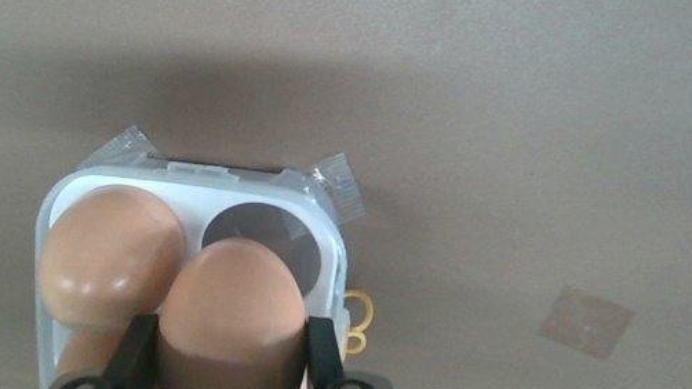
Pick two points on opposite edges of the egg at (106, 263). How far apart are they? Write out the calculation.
True size ≈ 4.5 cm
Edge pixels: (73, 327), (145, 191)
Size in the image = √((145 - 73)² + (327 - 191)²) = 154 px
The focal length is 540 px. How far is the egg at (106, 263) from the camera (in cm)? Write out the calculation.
Depth = focal length × true size / size in the image = 540 × 4.5 / 154 = 15.8 cm
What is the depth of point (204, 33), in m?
0.191
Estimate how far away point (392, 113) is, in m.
0.191
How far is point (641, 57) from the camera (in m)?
0.179
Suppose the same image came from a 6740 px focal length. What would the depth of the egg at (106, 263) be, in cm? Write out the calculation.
Depth = focal length × true size / size in the image = 6740 × 4.5 / 154 = 196.9 cm
